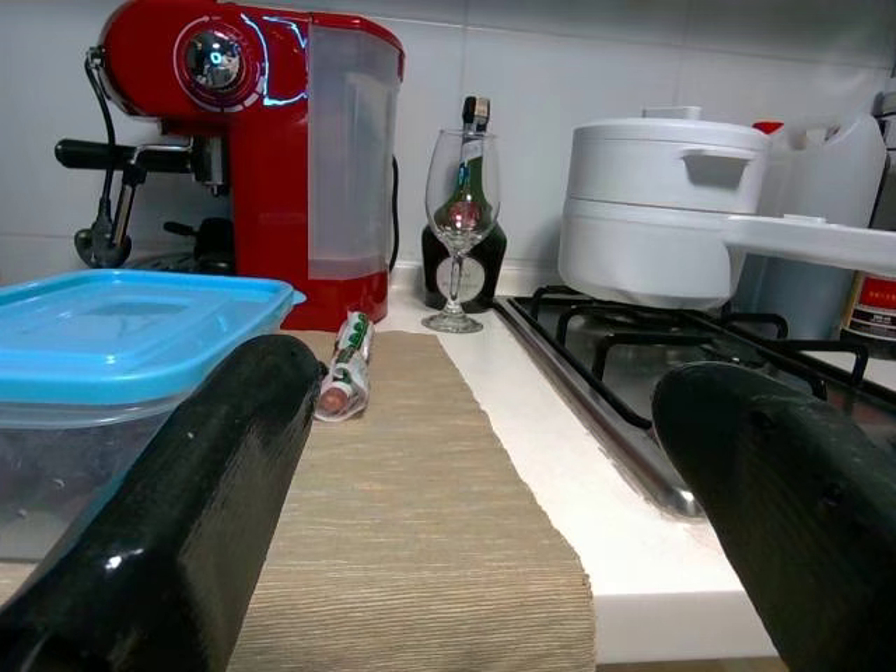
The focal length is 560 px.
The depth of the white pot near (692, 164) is 49.1 cm.
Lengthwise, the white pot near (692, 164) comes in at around 17.5 cm.
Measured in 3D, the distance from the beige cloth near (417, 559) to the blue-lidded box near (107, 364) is 13.1 cm.
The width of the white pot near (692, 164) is 7.5 cm.
